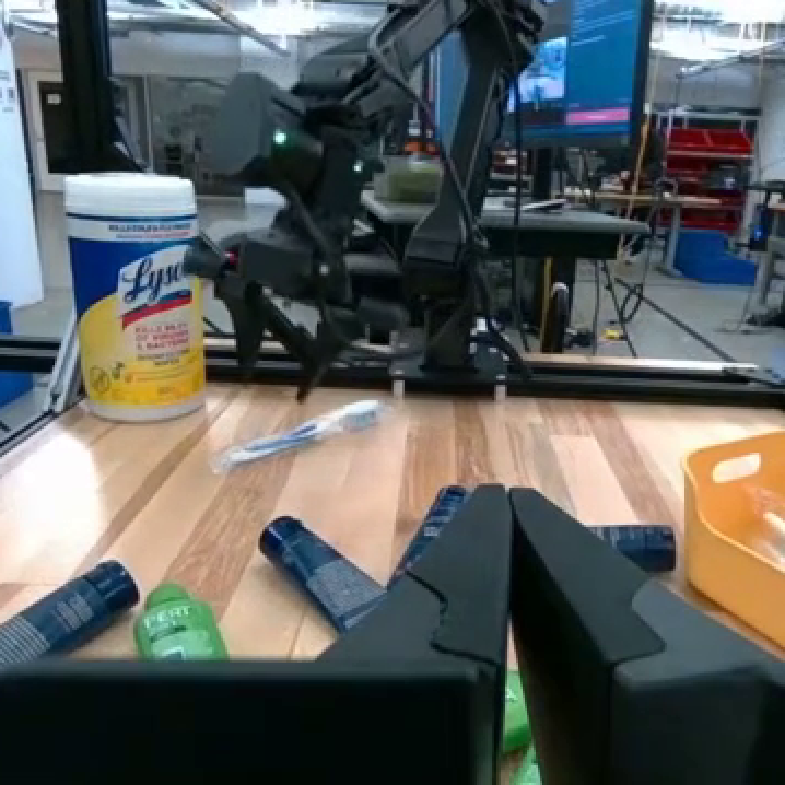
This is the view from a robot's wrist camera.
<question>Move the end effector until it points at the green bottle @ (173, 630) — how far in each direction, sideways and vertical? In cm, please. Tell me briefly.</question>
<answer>Shift 13.8 cm left and 16.9 cm down.</answer>
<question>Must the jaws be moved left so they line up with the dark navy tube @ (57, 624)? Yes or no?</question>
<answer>Yes.</answer>
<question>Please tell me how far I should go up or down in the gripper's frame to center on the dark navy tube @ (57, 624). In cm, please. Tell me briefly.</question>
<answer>Offset is 17.4 cm down.</answer>
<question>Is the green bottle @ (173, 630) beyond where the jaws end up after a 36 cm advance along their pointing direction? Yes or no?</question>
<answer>No.</answer>
